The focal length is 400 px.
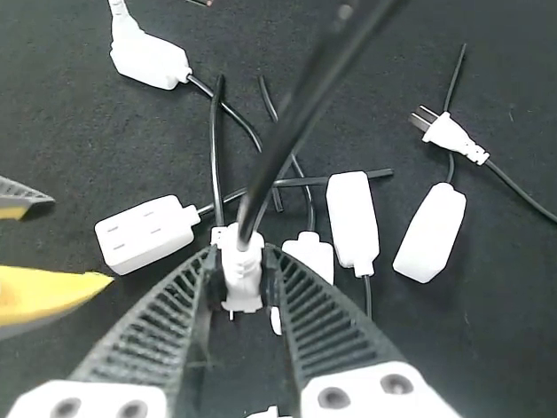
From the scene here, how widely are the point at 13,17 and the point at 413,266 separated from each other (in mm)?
373

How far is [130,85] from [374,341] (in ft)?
0.889

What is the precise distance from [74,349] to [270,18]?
270mm

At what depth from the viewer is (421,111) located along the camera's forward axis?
26.2cm

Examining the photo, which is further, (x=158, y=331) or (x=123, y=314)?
(x=123, y=314)

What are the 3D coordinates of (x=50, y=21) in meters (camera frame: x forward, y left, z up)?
(0.330, 0.190, 0.155)

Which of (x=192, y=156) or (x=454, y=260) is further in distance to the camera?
(x=192, y=156)

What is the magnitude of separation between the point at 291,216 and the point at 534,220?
5.53 inches

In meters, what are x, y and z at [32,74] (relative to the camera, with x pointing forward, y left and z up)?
(0.305, 0.189, 0.103)

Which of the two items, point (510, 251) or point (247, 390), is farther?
point (510, 251)

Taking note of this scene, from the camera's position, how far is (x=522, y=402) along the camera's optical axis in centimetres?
19.7

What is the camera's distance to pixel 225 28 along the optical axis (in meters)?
0.317

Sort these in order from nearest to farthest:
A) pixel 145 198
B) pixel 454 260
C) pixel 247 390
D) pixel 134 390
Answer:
pixel 134 390
pixel 247 390
pixel 454 260
pixel 145 198

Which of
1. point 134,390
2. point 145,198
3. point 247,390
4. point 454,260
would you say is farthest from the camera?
point 145,198

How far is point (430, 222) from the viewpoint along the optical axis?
0.702 ft

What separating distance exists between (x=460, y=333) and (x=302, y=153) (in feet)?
0.451

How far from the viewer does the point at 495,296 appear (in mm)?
219

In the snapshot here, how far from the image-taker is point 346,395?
76mm

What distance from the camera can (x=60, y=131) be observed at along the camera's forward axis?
0.918 feet

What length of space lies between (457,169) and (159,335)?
220 mm

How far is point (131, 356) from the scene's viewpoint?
0.279 ft

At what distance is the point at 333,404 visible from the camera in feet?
0.253

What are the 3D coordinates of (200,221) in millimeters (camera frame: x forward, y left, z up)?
(246, 48, -8)
